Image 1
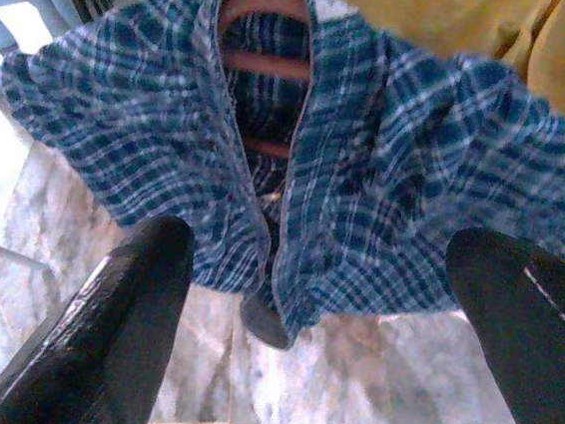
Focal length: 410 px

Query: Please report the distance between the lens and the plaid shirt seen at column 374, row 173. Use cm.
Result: 19.6 centimetres.
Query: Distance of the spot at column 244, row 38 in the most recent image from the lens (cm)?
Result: 17.9 centimetres.
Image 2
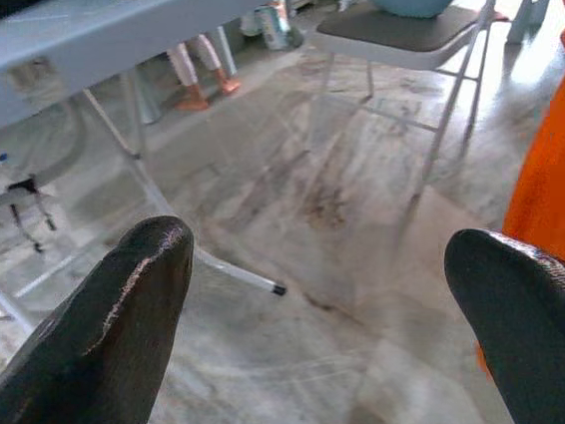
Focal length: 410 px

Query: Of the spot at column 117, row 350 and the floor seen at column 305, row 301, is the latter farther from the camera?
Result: Yes.
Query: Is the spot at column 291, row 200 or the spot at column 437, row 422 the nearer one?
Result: The spot at column 437, row 422.
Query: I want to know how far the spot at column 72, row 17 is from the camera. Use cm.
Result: 38.8 centimetres.
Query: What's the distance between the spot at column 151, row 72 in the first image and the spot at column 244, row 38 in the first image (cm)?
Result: 5.0 centimetres.
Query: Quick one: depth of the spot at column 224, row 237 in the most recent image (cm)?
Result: 115.8 centimetres.
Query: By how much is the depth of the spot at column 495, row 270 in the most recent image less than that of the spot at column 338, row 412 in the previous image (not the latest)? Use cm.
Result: 69.1 centimetres.
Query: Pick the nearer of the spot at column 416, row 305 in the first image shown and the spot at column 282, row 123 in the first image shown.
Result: The spot at column 282, row 123 in the first image shown.
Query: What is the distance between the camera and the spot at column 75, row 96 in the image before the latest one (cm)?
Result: 22.4 centimetres.
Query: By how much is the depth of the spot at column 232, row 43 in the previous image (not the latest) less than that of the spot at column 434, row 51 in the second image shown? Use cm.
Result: 73.8 centimetres.
